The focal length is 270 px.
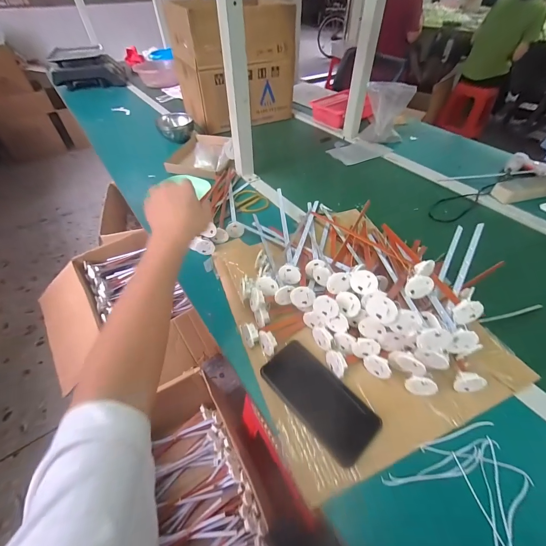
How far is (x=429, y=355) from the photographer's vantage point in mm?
346

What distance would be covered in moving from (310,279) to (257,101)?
0.879 meters

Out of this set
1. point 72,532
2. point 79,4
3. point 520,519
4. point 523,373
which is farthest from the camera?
point 79,4

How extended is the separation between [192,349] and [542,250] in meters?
1.030

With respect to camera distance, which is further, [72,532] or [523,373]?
[523,373]

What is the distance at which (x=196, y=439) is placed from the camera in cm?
97.1

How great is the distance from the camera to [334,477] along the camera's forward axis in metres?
0.327

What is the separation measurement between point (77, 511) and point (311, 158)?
0.935 metres

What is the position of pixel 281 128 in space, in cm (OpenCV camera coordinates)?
(3.3, -57.4, 107.9)

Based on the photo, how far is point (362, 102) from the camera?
919mm

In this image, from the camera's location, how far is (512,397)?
1.258ft

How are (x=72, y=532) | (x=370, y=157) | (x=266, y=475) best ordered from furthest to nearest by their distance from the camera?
(x=370, y=157), (x=266, y=475), (x=72, y=532)

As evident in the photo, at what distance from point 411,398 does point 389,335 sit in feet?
0.303

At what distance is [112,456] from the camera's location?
0.716 feet

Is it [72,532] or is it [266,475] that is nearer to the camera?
[72,532]

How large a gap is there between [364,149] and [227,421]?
941 mm

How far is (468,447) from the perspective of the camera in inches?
13.62

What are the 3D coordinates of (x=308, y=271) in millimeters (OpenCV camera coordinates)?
(63, -2, 484)

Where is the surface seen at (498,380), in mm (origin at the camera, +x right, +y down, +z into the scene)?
(323, 154, 389)

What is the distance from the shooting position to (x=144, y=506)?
0.754 ft

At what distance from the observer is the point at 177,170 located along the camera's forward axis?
0.781 m

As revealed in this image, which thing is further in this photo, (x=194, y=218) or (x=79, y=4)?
(x=79, y=4)

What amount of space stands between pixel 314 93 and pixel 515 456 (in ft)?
5.540
